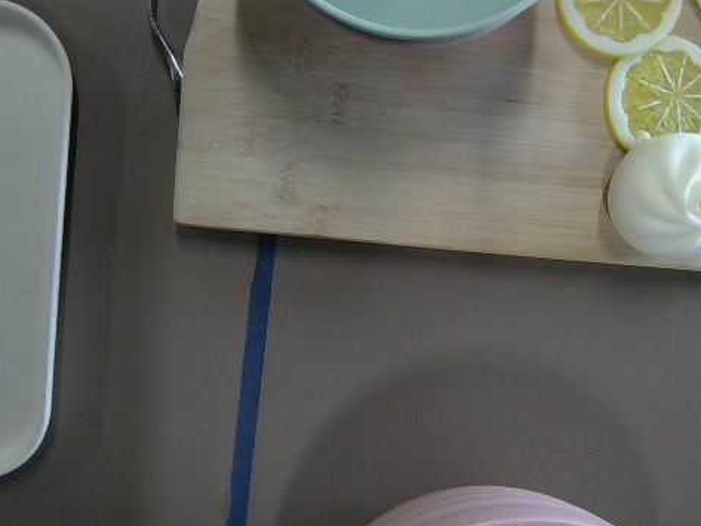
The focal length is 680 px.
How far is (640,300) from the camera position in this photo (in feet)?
1.15

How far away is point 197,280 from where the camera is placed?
331mm

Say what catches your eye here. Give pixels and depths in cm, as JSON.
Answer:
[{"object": "wooden cutting board", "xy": [366, 131], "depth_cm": 31.7}]

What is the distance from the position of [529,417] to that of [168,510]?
187 mm

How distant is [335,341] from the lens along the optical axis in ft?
1.12

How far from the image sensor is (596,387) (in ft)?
1.16

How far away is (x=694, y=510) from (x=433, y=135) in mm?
244

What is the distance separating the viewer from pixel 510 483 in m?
0.36

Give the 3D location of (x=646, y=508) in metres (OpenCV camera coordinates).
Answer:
(0.156, 0.129, 0.366)

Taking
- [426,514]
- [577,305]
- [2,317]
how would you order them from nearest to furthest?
[426,514] → [2,317] → [577,305]

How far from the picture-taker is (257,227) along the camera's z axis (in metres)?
0.32

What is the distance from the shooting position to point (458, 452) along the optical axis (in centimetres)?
35.4

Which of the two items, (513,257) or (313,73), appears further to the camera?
(513,257)

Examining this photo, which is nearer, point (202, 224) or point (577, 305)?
point (202, 224)

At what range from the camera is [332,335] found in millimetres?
340

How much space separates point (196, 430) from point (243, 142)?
0.468 feet

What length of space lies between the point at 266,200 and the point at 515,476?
0.19m

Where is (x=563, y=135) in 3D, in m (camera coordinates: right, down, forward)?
(0.102, -0.061, 0.326)
